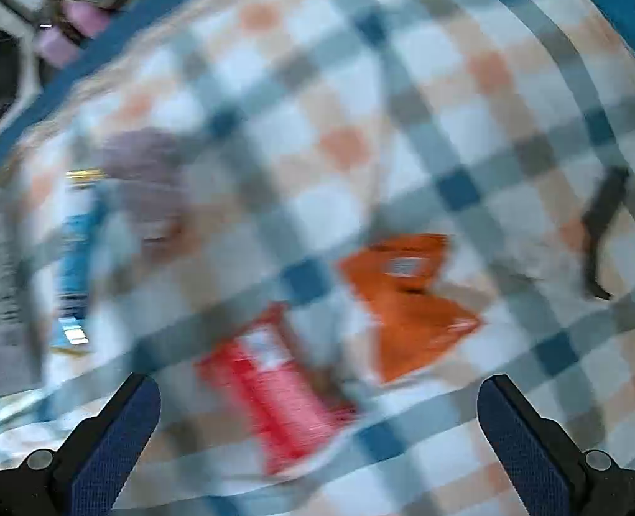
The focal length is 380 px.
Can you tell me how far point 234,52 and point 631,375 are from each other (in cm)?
40.8

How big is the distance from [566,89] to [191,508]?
17.58 inches

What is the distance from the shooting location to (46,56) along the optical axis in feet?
2.565

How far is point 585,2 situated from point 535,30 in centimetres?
7.1

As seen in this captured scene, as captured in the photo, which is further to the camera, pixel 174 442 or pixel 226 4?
pixel 226 4

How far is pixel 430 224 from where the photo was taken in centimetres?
25.3

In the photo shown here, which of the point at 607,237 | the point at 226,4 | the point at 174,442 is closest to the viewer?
the point at 607,237

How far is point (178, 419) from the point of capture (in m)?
0.259

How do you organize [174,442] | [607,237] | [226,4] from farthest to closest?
[226,4], [174,442], [607,237]

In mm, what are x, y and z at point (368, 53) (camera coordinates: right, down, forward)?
(37, -151, 254)

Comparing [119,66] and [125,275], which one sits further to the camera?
[119,66]

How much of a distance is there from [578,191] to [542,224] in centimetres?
4.4

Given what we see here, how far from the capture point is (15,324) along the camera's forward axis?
293mm

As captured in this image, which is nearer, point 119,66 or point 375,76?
point 375,76

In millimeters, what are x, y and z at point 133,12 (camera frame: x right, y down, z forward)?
(-206, -277, 330)

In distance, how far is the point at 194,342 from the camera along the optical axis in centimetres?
26.3

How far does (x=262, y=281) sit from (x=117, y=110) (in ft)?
0.725

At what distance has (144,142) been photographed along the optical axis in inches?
10.99

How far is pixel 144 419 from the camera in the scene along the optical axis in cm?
9.3

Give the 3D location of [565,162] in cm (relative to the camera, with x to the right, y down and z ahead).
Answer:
(18.6, -7.3, 23.8)

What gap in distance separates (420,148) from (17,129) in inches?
18.35

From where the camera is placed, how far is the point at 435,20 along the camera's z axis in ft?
0.807

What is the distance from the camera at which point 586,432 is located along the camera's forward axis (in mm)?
211
